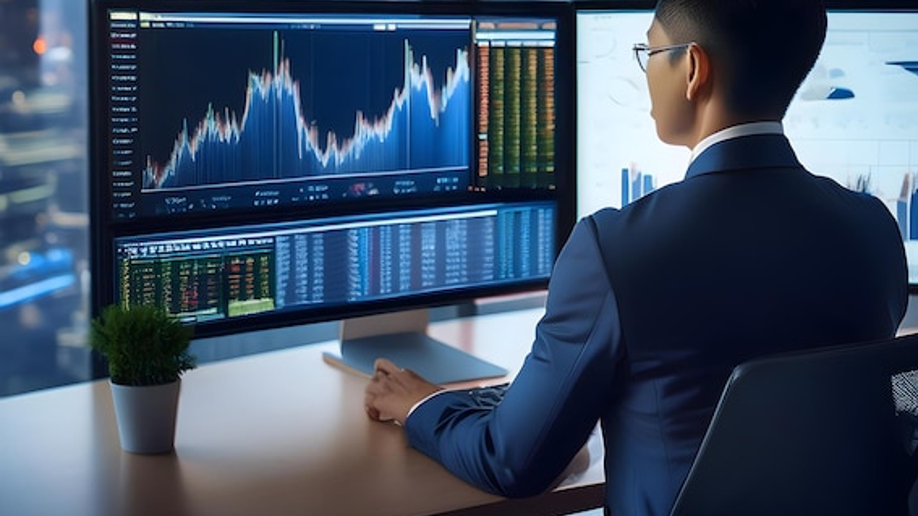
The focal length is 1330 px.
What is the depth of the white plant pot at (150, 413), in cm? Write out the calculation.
Edge pixels: (145, 386), (145, 455)
Real size: about 9.1 cm
Apparent size = 455 - 386 = 69 px
Distance = focal length * real size / apparent size = 1330 * 9.1 / 69 = 175.4 cm
